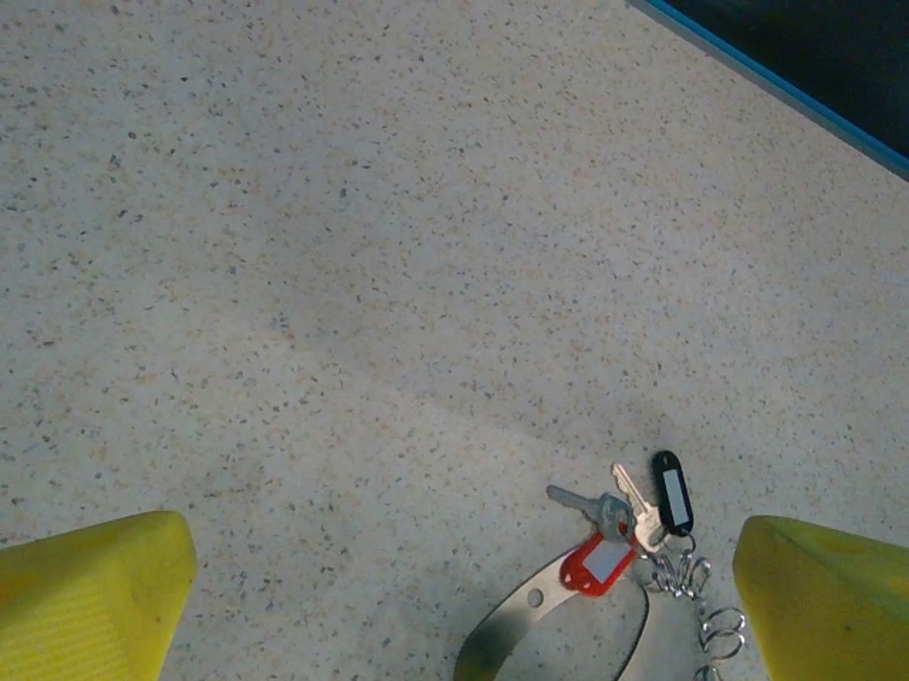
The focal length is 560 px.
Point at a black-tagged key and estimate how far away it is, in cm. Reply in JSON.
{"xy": [676, 517], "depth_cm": 31.0}
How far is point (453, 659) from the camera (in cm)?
25.3
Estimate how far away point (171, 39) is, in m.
0.273
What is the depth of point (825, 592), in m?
0.072
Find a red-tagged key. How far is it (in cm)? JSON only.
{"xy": [598, 563], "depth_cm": 29.0}
